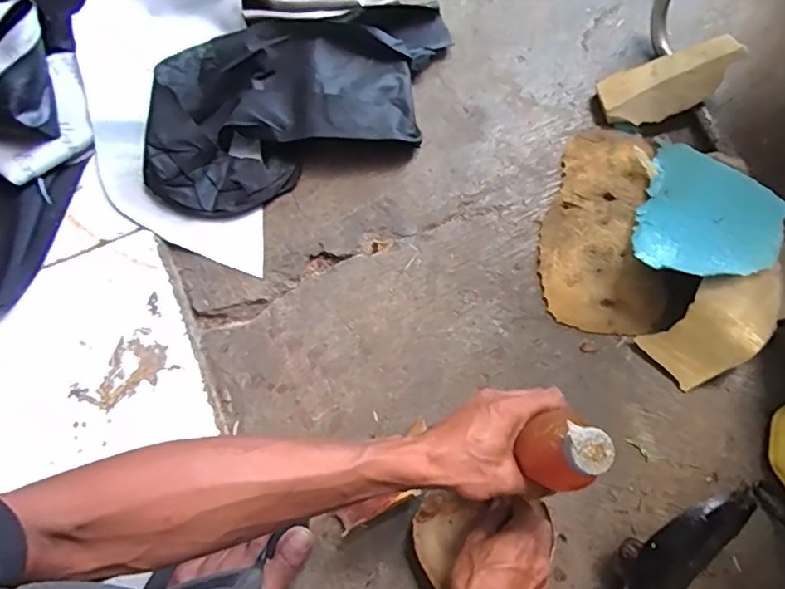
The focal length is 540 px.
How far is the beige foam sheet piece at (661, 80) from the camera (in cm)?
69.0
